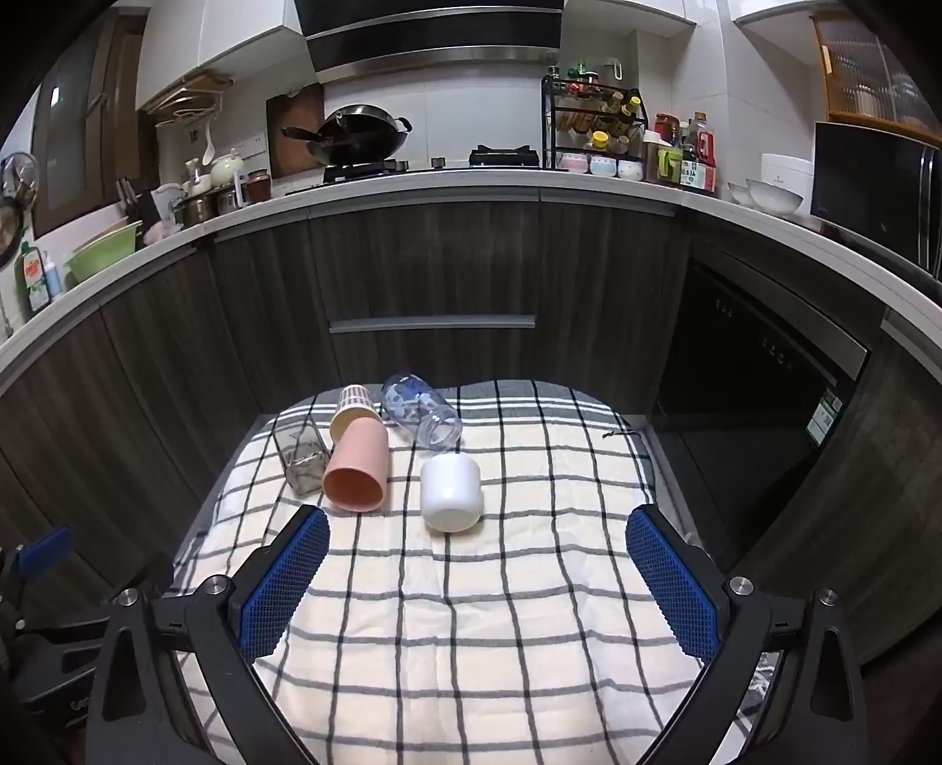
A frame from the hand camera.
### Give an estimate of the distance between the white cup at (x=449, y=498) and the cloth at (x=518, y=638).
approximately 15.5 centimetres

### For a two-finger grasp, how wide is the white cup at (x=449, y=498)?
approximately 6.4 centimetres

